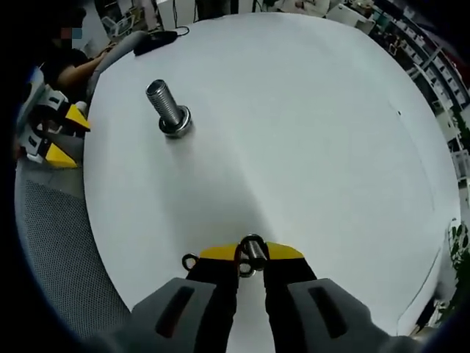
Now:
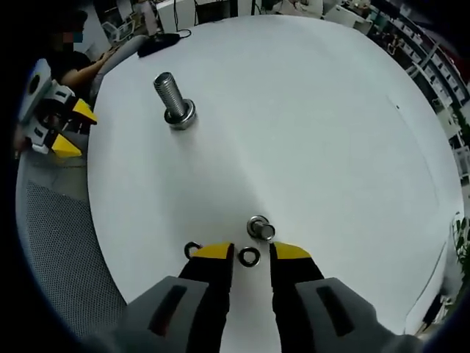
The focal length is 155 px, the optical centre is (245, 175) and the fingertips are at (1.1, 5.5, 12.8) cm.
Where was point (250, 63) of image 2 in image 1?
[250, 64]
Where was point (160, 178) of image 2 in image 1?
[157, 188]
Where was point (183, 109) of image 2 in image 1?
[178, 118]
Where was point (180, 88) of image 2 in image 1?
[174, 95]
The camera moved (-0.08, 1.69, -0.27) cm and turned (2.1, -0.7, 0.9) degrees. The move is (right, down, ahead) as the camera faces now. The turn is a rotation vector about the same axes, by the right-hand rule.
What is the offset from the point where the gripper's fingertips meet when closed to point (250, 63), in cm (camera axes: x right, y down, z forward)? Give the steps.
Same point in image 1: (250, 64)
Lens distortion: too large to triangulate
Estimated depth: about 20.0 cm
Right of the camera: about 0.8 cm
Down from the camera: about -17.7 cm
Offset = (right, down, depth) - fingertips = (0.8, -17.7, 20.0) - (1.1, 5.5, 12.8) = (-0.3, -23.2, 7.2) cm
Would the fingertips close on that exact spot? no
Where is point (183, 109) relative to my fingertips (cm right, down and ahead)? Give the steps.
Same point in image 1: (178, 118)
Lens distortion: too large to triangulate
Estimated depth: about 14.1 cm
Right of the camera: about -6.5 cm
Down from the camera: about -6.7 cm
Offset = (right, down, depth) - fingertips = (-6.5, -6.7, 14.1) - (1.1, 5.5, 12.8) = (-7.6, -12.2, 1.3) cm
Would the fingertips close on that exact spot? no
